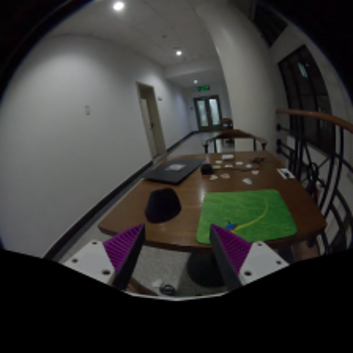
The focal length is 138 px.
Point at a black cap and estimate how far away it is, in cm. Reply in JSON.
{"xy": [161, 203], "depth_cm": 36.7}
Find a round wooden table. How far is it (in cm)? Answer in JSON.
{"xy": [197, 192], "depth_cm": 47.0}
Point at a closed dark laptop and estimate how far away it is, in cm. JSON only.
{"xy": [173, 167], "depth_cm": 71.0}
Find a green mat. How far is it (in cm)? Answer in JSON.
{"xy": [252, 213], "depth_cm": 31.5}
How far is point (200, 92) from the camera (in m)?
5.77
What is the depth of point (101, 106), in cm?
170.3
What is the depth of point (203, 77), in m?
4.33
